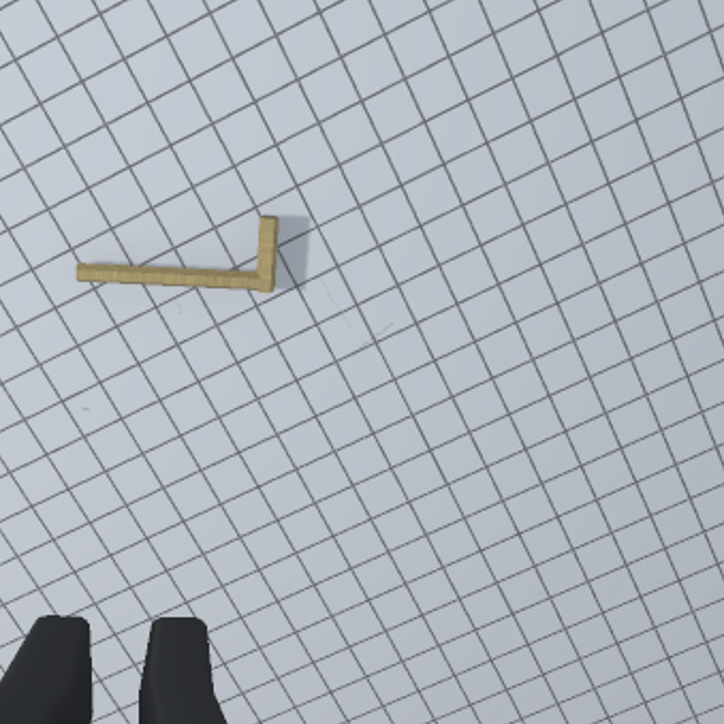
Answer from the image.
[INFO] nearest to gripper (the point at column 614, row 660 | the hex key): The hex key
